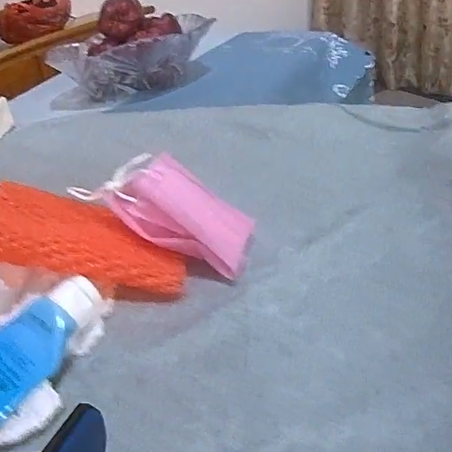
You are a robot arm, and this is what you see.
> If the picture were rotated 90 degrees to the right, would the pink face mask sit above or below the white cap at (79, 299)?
Below.
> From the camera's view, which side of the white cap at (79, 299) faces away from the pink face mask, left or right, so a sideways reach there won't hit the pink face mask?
Left.
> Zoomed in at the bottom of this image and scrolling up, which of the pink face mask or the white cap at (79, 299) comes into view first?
The white cap.
